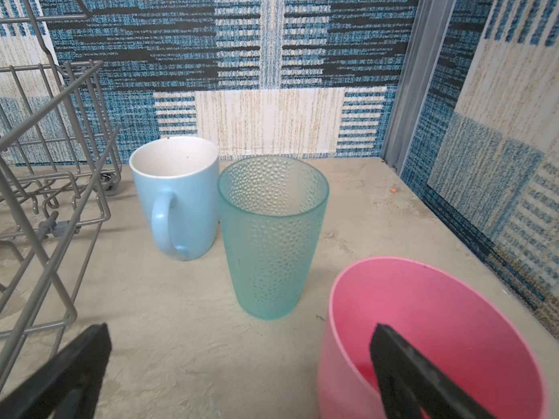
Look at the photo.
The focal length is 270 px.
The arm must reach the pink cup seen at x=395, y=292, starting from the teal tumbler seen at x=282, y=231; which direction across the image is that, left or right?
right
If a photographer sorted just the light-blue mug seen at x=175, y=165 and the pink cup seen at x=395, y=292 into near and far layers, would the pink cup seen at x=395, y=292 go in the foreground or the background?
the foreground
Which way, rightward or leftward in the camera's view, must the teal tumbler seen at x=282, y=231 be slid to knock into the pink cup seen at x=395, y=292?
rightward
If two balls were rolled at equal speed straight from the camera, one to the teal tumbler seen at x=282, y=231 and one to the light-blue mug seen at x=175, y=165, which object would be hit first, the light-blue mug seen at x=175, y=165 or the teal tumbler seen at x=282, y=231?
the teal tumbler
